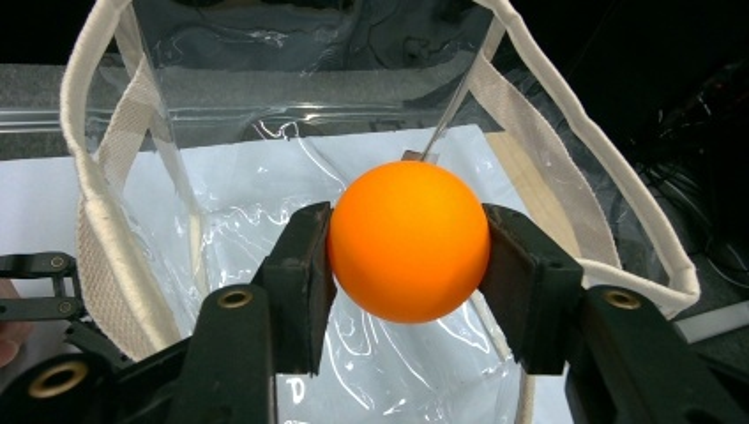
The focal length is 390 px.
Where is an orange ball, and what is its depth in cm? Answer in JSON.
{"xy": [408, 225], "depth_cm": 8.5}
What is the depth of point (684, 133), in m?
1.511
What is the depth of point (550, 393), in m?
0.325
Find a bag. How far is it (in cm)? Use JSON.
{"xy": [258, 98], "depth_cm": 29.5}
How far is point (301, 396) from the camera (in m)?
0.280
